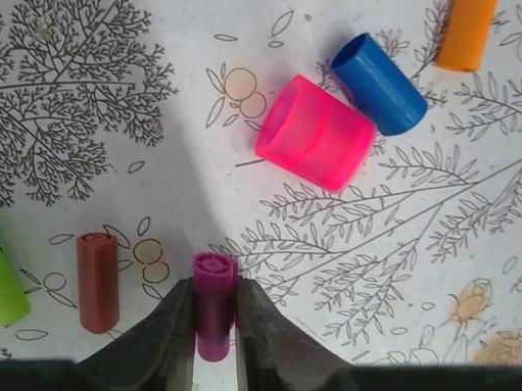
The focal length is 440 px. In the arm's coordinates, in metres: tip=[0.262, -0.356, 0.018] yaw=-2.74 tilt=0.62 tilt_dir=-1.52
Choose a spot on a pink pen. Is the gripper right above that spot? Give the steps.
Pink pen: at (214, 266)
Going straight down, the gripper lands at: (220, 288)
Offset right in the image ≈ -0.006 m
Offset up in the image ≈ 0.014 m
Image right, in the arm's axes = (cos(yaw), sin(yaw)) = (cos(-2.74), sin(-2.74)) = (-0.920, -0.391)
Image up, in the arm's axes = (-sin(yaw), cos(yaw)) = (0.391, -0.920)
Move = offset right · image right + offset up · image up = -0.006 · (-0.920, -0.391) + 0.014 · (0.391, -0.920) = (0.011, -0.011) m
New position = tip + move = (0.262, -0.356) + (0.011, -0.011) = (0.273, -0.367) m
Distance to move = √(0.011² + (-0.011)²) = 0.016 m
Lined up (within 0.02 m)? 0.016 < 0.02, so yes
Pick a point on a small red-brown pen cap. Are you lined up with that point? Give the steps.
Small red-brown pen cap: at (96, 244)
Going straight down, the gripper lands at: (220, 288)
Offset right in the image ≈ -0.039 m
Offset up in the image ≈ 0.019 m
Image right, in the arm's axes = (cos(yaw), sin(yaw)) = (cos(-2.74), sin(-2.74)) = (-0.920, -0.391)
Image up, in the arm's axes = (-sin(yaw), cos(yaw)) = (0.391, -0.920)
Move = offset right · image right + offset up · image up = -0.039 · (-0.920, -0.391) + 0.019 · (0.391, -0.920) = (0.043, -0.002) m
New position = tip + move = (0.262, -0.356) + (0.043, -0.002) = (0.305, -0.358) m
Distance to move = √(0.043² + (-0.002)²) = 0.043 m
Lined up (within 0.02 m)? 0.043 ≥ 0.02, so no
